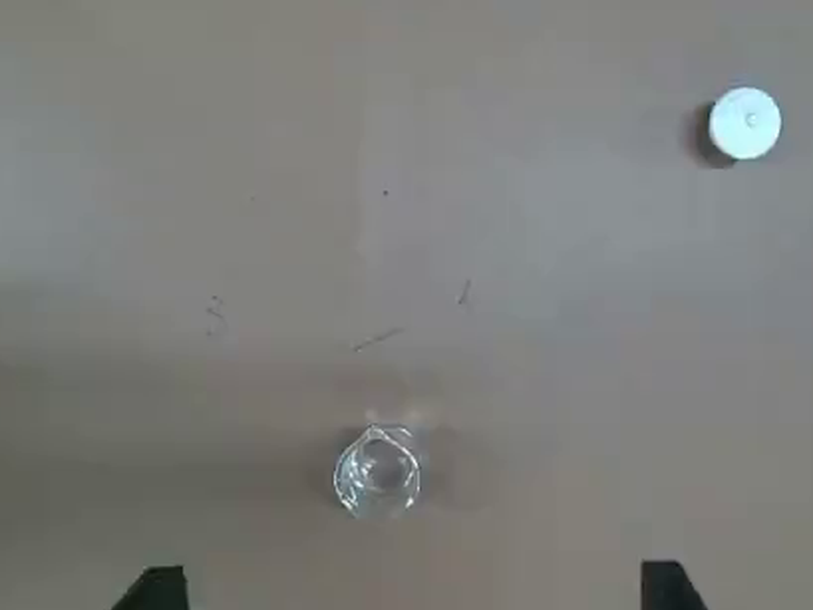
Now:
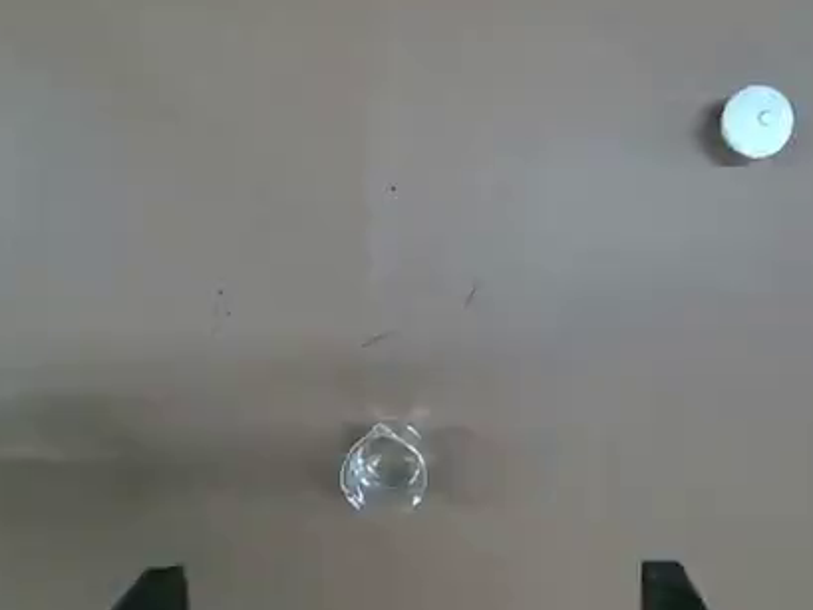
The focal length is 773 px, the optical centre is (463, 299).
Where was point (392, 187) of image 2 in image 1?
[384, 191]
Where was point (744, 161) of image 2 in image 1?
[732, 163]
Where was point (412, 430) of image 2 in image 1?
[405, 432]
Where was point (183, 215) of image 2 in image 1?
[177, 221]
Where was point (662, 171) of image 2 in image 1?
[652, 173]
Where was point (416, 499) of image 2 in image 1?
[409, 501]
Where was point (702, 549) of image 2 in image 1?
[698, 549]
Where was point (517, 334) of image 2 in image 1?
[509, 336]
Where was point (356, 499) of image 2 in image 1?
[350, 501]
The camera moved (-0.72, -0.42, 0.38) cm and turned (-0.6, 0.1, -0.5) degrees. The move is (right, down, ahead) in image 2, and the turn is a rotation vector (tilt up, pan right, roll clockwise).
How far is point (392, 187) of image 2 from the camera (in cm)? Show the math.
In image 1: (384, 191)
Lens distortion: small
Corrected for the turn = (384, 191) rotated by (0.6, -0.1, 0.5) degrees = (383, 182)
Shift in x = 383 − 392 = -9 px, too small to triangulate
Estimated depth ≈ 59.3 cm
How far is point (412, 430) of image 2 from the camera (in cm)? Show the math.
In image 1: (405, 432)
Lens distortion: small
Corrected for the turn = (405, 432) rotated by (0.6, -0.1, 0.5) degrees = (403, 423)
Shift in x = 403 − 412 = -9 px, too small to triangulate
Estimated depth ≈ 59.9 cm
